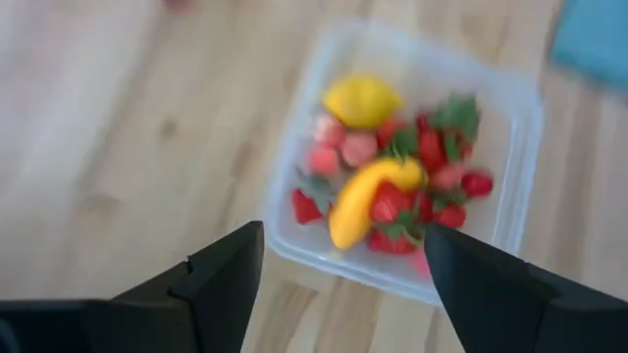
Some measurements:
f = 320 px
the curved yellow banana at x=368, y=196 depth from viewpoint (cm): 23
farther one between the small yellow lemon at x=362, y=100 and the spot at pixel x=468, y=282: small yellow lemon at x=362, y=100
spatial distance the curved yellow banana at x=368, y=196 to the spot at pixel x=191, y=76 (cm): 18
